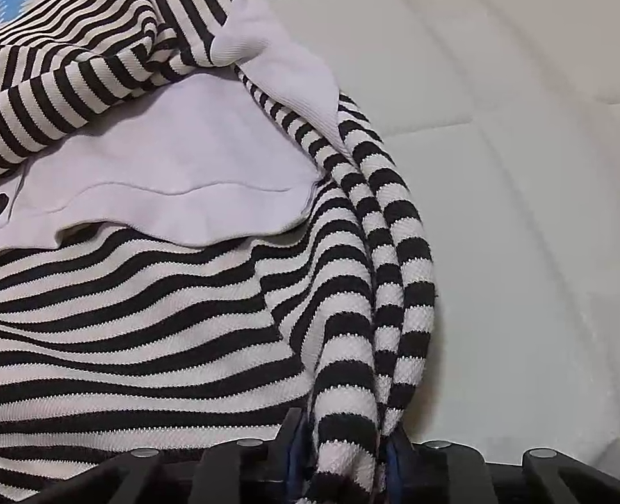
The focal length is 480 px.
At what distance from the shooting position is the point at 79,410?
0.534 feet

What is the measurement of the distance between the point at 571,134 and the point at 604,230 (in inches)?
2.44

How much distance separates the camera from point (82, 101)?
0.25 metres

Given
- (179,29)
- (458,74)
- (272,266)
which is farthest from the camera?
(179,29)

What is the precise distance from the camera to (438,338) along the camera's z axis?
17.6cm

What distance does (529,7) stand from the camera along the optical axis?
292 mm

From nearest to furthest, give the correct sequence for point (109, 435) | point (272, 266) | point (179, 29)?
point (109, 435) → point (272, 266) → point (179, 29)

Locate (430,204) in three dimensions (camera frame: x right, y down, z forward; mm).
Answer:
(53, -22, 209)

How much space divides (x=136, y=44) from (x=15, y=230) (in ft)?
0.42

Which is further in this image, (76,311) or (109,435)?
(76,311)

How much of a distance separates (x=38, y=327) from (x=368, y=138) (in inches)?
6.63

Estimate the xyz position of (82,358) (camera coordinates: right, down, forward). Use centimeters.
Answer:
(-9.6, 4.2, 18.1)

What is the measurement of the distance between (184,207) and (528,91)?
7.73 inches

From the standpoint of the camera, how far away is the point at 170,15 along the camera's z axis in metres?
0.30

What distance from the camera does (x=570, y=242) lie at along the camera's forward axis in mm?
191

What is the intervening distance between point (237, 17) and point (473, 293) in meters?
0.23

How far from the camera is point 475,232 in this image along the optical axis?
0.20 m

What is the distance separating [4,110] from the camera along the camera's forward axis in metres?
0.24

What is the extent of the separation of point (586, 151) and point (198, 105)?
0.21 metres

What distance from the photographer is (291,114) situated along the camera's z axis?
8.93 inches

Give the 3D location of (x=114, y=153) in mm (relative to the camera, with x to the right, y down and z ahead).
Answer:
(-111, -58, 254)

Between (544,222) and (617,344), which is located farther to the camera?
(544,222)
